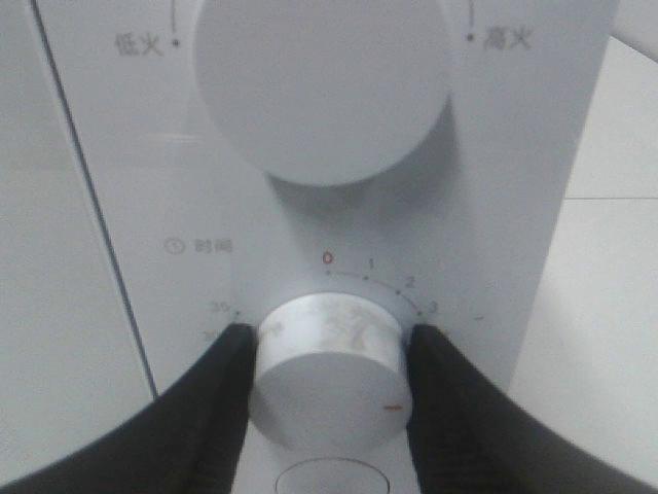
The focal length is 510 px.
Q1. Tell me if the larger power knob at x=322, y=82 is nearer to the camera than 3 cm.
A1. No.

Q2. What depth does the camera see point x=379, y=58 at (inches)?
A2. 2.7 in.

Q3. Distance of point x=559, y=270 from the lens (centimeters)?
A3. 31.8 cm.

